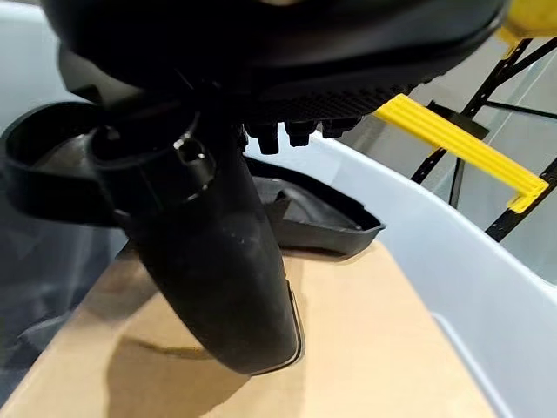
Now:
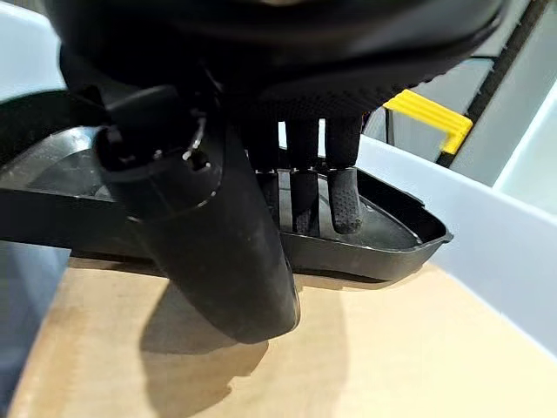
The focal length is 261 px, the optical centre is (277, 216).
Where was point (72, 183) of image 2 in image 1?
hidden
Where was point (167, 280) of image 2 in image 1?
hidden
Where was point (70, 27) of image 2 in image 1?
on the gripper
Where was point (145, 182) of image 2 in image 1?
on the gripper
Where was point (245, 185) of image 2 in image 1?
on the gripper
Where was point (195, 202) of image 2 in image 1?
on the gripper
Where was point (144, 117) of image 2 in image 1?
on the gripper
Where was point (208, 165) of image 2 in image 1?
on the gripper
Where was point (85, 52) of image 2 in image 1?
on the gripper
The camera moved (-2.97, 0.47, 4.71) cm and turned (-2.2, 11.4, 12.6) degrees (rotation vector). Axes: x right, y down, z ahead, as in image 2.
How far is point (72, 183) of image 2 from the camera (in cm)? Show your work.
Match in image 1: hidden, so can't triangulate
Estimated depth ≈ 15.5 cm
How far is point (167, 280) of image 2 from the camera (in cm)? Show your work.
Match in image 1: hidden, so can't triangulate
Estimated depth ≈ 12.0 cm
